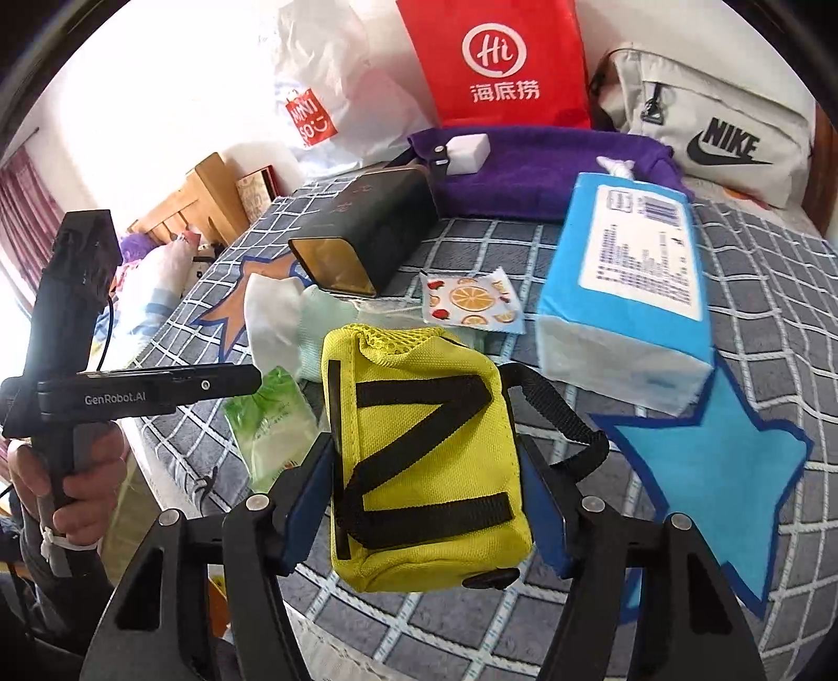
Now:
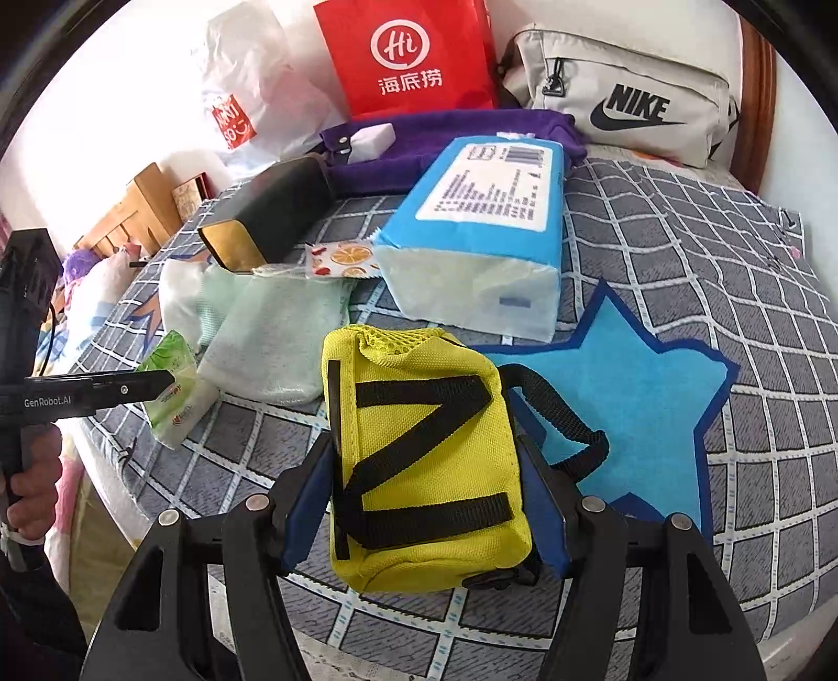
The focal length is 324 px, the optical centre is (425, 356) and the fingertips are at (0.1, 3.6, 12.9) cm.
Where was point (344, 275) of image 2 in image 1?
[464, 323]
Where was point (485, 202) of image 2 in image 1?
[644, 275]
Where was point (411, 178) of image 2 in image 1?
[528, 208]
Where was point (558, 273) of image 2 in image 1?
[710, 367]
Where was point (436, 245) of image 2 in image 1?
[608, 326]
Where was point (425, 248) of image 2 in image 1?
[598, 327]
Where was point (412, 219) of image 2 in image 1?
[576, 286]
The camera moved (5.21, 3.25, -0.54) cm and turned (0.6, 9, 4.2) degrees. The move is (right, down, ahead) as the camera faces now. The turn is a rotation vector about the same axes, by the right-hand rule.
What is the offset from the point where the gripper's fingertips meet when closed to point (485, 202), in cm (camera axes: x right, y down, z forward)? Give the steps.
In image 1: (644, 275)
Lens distortion: too large to triangulate
Estimated depth ≈ 14.8 cm
Right of the camera ≈ 3.0 cm
Down from the camera ≈ -7.7 cm
From the fingertips = (right, down, depth) - fingertips = (3.0, -7.7, 14.8) - (0.1, 3.6, 12.9) = (2.9, -11.3, 1.9) cm
Between the fingers? no
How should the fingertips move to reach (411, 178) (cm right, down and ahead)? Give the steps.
In image 1: (528, 208)
Lens distortion: too large to triangulate
Estimated depth ≈ 26.5 cm
Right of the camera ≈ -1.3 cm
Down from the camera ≈ -16.3 cm
From the fingertips = (right, down, depth) - fingertips = (-1.3, -16.3, 26.5) - (0.1, 3.6, 12.9) = (-1.4, -19.9, 13.6) cm
Between the fingers? no
